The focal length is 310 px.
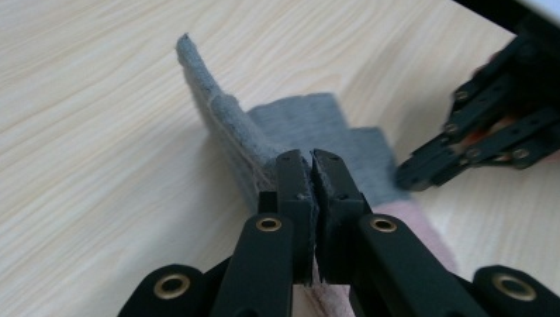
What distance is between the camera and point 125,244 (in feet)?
0.561

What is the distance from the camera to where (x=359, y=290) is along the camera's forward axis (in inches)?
2.92

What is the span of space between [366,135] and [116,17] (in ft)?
0.751

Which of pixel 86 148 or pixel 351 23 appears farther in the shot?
pixel 351 23

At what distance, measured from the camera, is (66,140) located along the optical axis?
19.5 cm

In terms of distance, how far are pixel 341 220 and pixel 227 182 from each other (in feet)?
0.437

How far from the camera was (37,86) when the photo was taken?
210 millimetres

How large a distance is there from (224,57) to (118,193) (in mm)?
137

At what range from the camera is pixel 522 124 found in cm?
16.6

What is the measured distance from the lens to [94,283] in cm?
15.9

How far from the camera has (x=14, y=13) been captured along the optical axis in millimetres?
238

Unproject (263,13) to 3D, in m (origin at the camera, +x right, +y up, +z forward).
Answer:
(-0.016, 0.140, 0.294)

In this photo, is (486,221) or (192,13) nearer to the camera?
(486,221)

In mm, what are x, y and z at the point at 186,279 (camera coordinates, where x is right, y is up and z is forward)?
(-18, -23, 59)

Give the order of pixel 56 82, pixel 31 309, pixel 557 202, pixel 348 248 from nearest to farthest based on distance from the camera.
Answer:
pixel 348 248 < pixel 31 309 < pixel 56 82 < pixel 557 202

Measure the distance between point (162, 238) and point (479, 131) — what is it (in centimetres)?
20.5

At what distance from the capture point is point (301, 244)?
7.8cm

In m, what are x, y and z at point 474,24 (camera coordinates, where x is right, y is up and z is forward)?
(0.224, 0.153, 0.346)

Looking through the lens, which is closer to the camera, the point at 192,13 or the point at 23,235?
the point at 23,235

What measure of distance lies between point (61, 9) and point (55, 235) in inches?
7.61

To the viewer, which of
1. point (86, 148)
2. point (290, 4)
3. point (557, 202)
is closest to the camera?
point (86, 148)

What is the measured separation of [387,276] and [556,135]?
159 millimetres

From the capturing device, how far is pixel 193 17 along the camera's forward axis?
0.272m
